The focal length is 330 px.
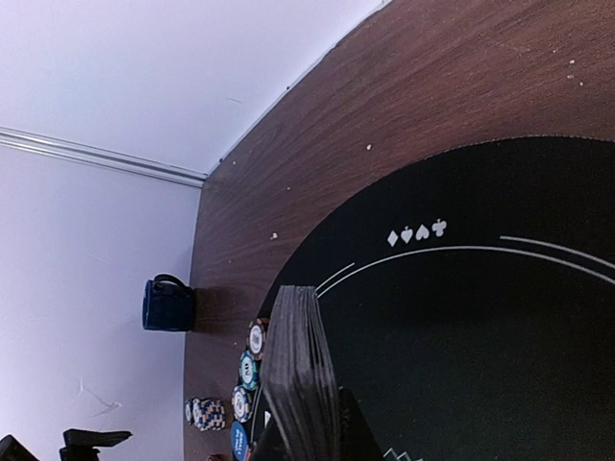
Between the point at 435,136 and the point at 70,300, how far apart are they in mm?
674

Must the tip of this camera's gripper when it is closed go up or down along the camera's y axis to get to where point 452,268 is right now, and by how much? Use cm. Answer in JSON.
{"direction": "up", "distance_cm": 3.5}

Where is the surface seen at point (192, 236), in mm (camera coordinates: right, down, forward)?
(-261, 19, 681)

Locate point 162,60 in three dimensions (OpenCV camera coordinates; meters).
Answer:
(-0.186, -0.209, 0.341)

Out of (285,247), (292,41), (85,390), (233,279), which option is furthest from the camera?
(85,390)

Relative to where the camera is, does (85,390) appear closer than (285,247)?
No

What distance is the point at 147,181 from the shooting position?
64.4 centimetres

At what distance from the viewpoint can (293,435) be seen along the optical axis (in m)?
0.065

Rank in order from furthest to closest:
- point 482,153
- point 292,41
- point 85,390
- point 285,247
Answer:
1. point 85,390
2. point 292,41
3. point 285,247
4. point 482,153

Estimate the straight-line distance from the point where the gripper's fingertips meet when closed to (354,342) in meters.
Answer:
0.105

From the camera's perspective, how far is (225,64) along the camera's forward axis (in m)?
0.356

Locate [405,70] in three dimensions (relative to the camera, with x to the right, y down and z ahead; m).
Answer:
(0.064, -0.108, 0.200)

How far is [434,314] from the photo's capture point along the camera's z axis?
0.149 meters

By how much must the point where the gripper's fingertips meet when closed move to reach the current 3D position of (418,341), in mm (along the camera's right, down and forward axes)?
(52, 3, 61)

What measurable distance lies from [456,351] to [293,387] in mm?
95

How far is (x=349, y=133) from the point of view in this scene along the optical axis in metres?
0.244

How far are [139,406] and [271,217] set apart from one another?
540mm

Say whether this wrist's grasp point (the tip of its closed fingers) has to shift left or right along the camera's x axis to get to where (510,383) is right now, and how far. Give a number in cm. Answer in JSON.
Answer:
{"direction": "right", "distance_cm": 8.0}

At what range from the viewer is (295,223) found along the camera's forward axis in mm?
289

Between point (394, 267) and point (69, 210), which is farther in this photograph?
point (69, 210)

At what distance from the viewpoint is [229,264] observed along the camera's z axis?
1.369 ft

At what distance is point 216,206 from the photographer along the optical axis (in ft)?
1.700

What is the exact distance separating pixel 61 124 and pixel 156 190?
25.4cm

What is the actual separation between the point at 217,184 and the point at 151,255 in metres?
0.231

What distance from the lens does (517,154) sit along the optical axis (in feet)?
0.409

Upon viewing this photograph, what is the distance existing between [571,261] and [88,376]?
738 mm

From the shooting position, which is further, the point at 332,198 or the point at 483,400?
the point at 332,198
